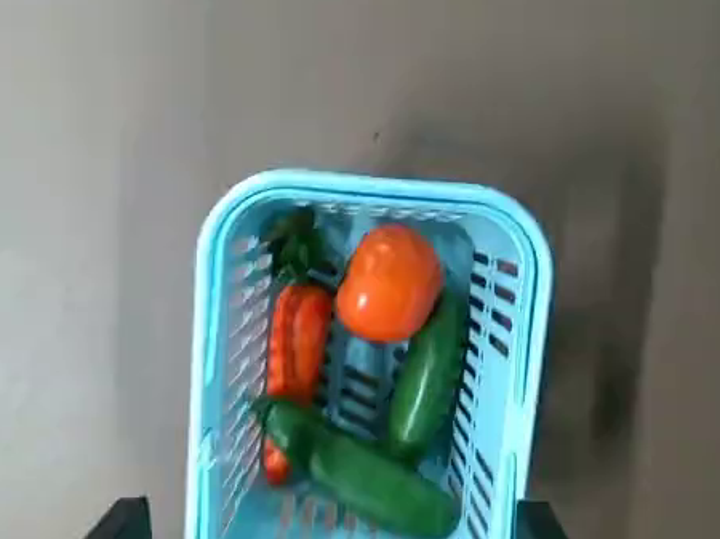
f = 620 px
- What two moves in the plane perpendicular to the gripper's axis would put the TCP in line with the round orange-red tomato, in centimetres? No need to be exact. Write numbers in words.
- Right by two centimetres, then up by three centimetres.
- What's the distance from the claw tips to the light-blue plastic lattice basket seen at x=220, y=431, in centimetres? No need to be exact. Write numbers in words.
- Twenty-four centimetres.
- Along the approach direction, how far is the round orange-red tomato past the fingertips, in centimetres? No need to be exact. Write numbers in words.
- Twenty-seven centimetres.
